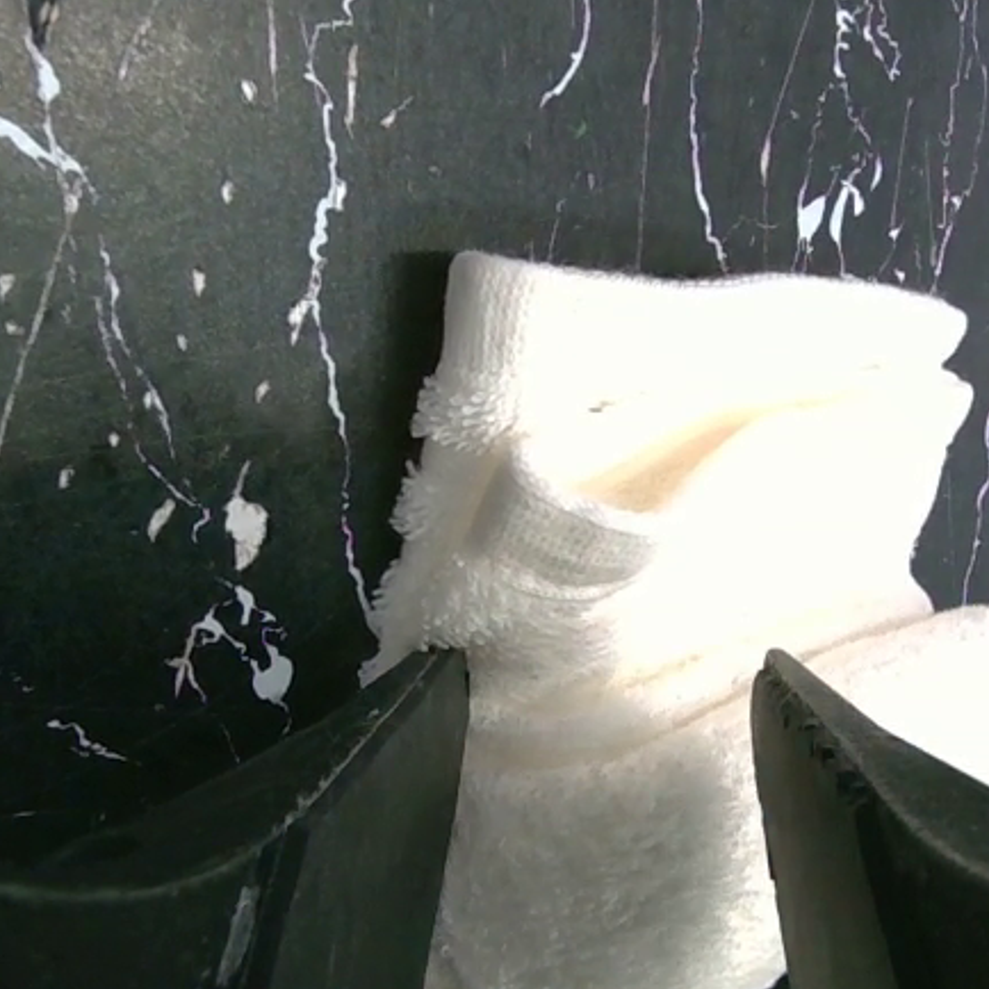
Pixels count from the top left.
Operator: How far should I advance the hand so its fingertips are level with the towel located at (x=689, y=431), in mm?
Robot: 35 millimetres more.
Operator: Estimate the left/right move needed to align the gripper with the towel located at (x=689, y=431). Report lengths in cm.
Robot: 1.4 centimetres right, approximately.
